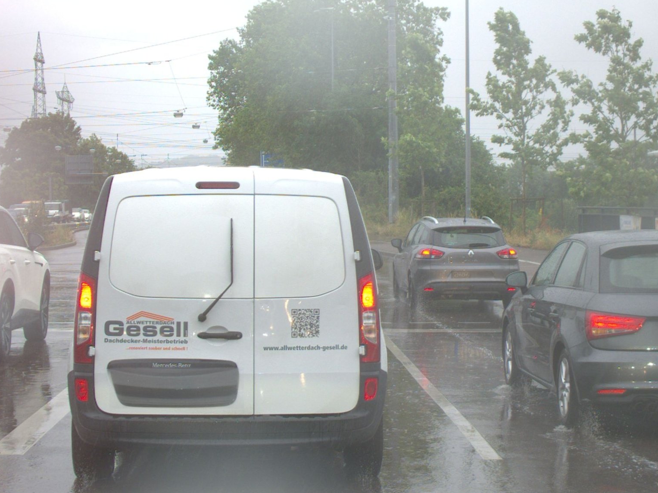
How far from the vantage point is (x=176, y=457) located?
7.58 m

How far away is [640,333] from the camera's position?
31.5 feet

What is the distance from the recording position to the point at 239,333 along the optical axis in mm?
7614

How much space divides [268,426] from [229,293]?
2.34ft

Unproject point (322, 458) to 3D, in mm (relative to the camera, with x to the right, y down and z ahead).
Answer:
(-32, 1097, 7675)

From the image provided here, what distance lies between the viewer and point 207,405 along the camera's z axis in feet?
25.1

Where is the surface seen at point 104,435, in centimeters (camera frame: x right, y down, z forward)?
(-115, 97, 757)

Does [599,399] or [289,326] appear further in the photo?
[599,399]

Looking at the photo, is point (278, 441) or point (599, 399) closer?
point (278, 441)

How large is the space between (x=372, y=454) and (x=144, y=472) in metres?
1.17

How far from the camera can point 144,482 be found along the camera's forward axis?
25.0 ft

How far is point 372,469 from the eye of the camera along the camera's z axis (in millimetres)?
7778

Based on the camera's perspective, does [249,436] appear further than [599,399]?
No

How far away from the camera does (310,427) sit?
299 inches

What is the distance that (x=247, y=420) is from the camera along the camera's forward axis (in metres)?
7.58

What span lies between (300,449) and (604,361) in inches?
118

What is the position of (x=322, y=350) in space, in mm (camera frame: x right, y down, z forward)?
(-33, 534, 7649)

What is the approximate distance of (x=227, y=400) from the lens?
25.0 ft

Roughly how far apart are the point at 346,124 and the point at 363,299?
6907cm

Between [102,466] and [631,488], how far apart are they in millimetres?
3814

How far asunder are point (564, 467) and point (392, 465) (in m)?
2.21
